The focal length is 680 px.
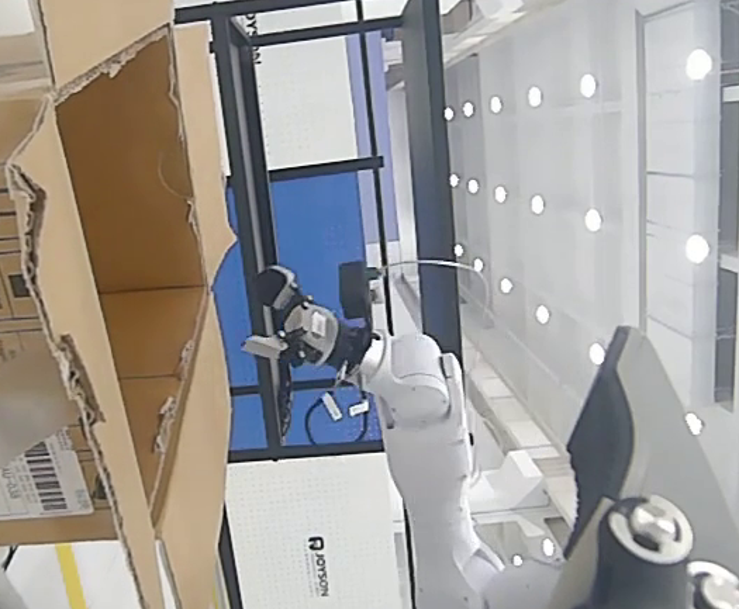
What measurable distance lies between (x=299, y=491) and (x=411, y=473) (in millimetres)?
2849

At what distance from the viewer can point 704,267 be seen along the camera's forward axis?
5353 mm

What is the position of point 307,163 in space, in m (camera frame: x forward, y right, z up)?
(3.244, -0.299, 0.678)

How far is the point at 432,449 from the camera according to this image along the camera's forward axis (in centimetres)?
85.6

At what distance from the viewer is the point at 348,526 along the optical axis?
3.633 m

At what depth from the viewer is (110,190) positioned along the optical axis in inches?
21.74

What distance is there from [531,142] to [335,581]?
4.911 metres

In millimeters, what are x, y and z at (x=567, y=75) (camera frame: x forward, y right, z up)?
(6409, 1815, 2108)

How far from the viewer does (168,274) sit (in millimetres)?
590

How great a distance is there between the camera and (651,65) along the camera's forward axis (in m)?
5.637

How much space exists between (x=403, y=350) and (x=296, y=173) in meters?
2.523

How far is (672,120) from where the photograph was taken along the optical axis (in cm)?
550.3

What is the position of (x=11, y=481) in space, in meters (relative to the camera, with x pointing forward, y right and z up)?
(0.312, -0.176, -0.088)

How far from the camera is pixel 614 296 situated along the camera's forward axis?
20.364 ft

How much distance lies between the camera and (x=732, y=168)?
203.51 inches
